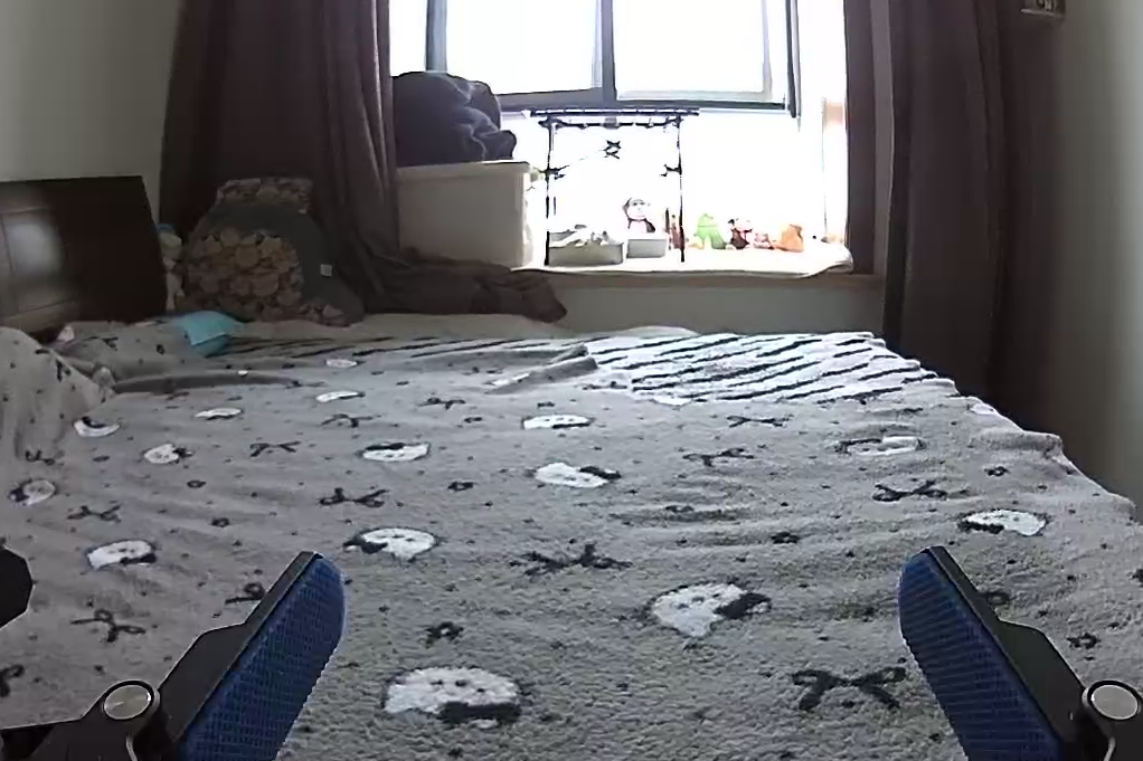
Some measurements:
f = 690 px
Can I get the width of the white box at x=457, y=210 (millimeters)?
371 mm
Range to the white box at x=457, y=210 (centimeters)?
191.4 cm
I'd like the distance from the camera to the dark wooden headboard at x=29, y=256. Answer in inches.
46.2 in
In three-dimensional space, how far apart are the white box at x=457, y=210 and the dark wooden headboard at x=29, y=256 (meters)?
1.204 m
